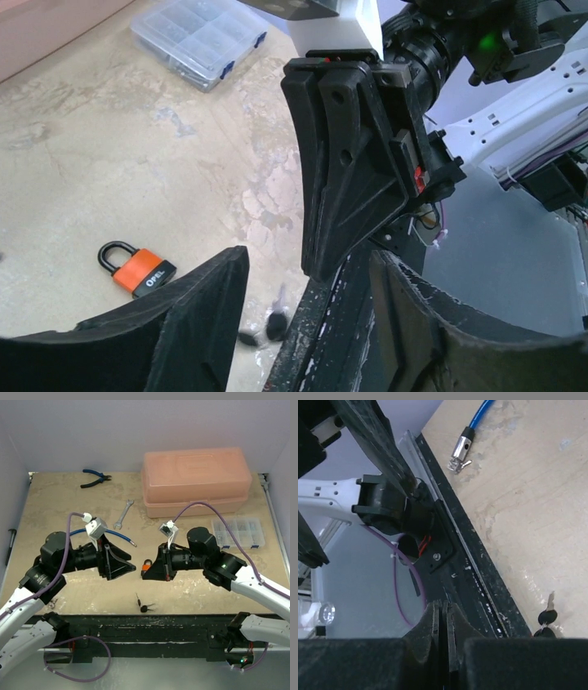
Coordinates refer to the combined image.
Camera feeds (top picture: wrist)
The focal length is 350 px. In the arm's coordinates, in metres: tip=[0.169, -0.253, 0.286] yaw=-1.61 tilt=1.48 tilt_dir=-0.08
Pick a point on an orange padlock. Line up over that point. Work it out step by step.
Orange padlock: at (136, 268)
Spot straight below the gripper: (197, 368)
Error right in the picture ≈ -0.080 m
Error up in the picture ≈ 0.082 m
Picture right, in the arm's axes = (cos(yaw), sin(yaw)) = (cos(-1.61), sin(-1.61)) = (-0.039, -0.999)
Picture up, in the arm's axes = (-sin(yaw), cos(yaw)) = (0.999, -0.039)
Move = error right × picture right + error up × picture up = -0.080 × (-0.039, -0.999) + 0.082 × (0.999, -0.039) = (0.085, 0.077) m
Target = tip + move = (0.169, -0.253) + (0.085, 0.077) = (0.254, -0.176) m
Length of the move = √(0.085² + 0.077²) = 0.115 m
Lined up to begin with (within 0.02 m)? 0.115 ≥ 0.02, so no
